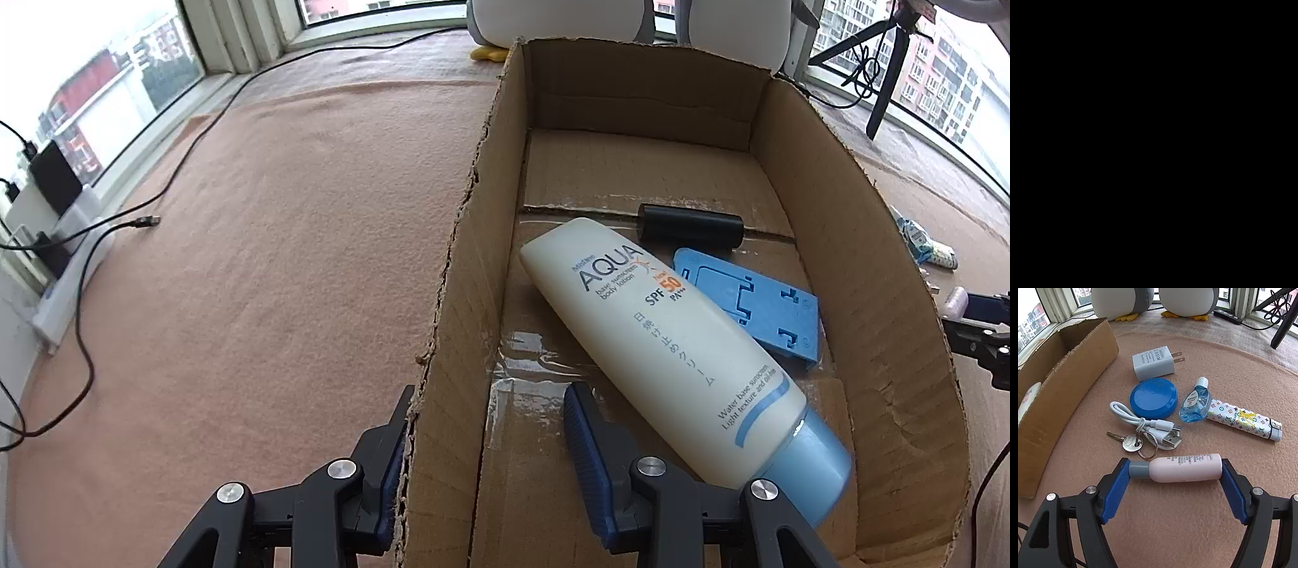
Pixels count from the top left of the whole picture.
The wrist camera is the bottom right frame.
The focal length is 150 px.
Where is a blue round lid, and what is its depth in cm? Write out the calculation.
Location: (1154, 398)
Edge pixels: (1129, 398), (1177, 398)
Apparent size = 1177 - 1129 = 48 px
Real size ≈ 5.0 cm
Depth = focal length · real size / apparent size = 150 · 5.0 / 48 = 15.6 cm
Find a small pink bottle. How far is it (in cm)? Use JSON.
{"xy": [1185, 467], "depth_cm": 10.4}
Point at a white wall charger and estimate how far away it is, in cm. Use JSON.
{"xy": [1152, 367], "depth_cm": 16.1}
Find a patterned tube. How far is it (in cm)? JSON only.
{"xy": [1245, 421], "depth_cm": 13.0}
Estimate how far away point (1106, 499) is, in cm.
6.7
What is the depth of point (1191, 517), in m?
0.104
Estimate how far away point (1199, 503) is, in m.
0.109
